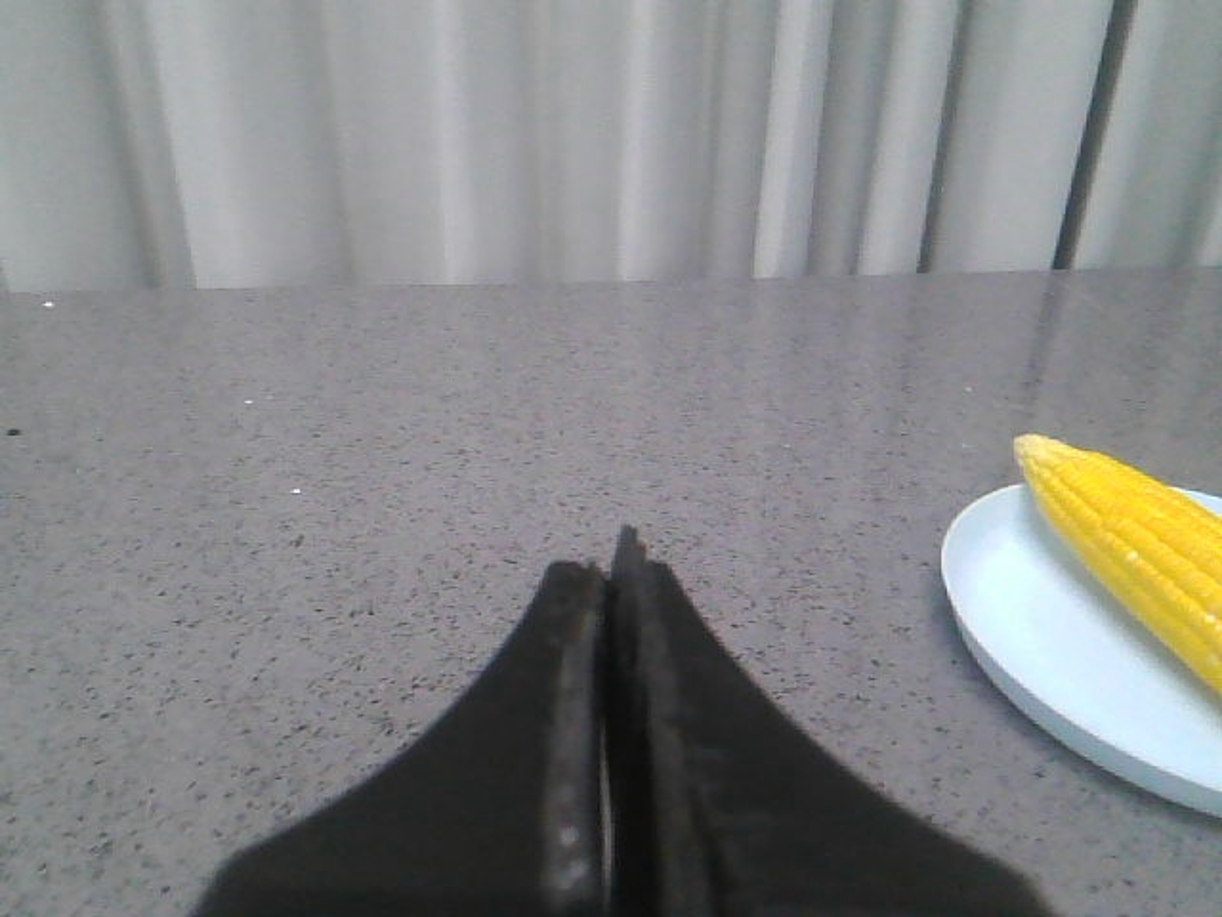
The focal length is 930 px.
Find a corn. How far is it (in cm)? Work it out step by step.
Pixel: (1148, 539)
Edge pixels: (1101, 582), (1186, 497)
Apparent size = sqrt((1186 - 1101)^2 + (582 - 497)^2) = 120 px
Physical size: about 4.7 cm
Distance from the camera = focal length * physical size / apparent size = 930 * 4.7 / 120 = 36.4 cm
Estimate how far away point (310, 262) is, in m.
0.69
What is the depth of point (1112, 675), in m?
0.34
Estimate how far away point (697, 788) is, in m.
0.07
